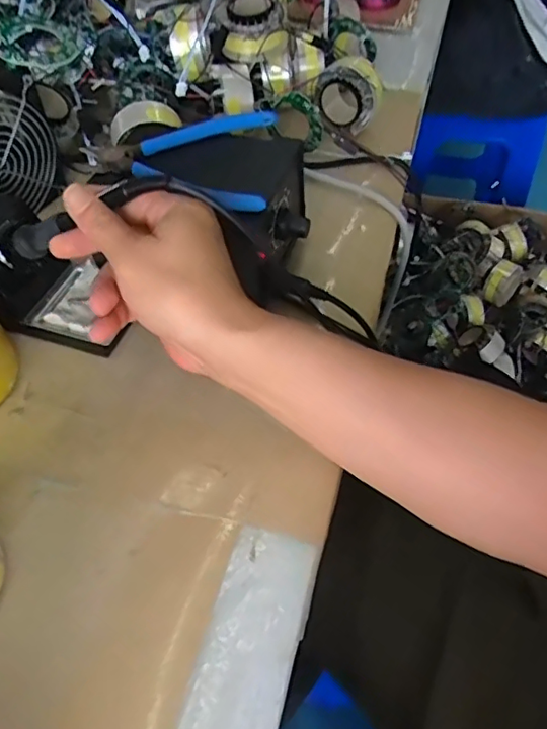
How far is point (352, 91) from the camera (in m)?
0.55
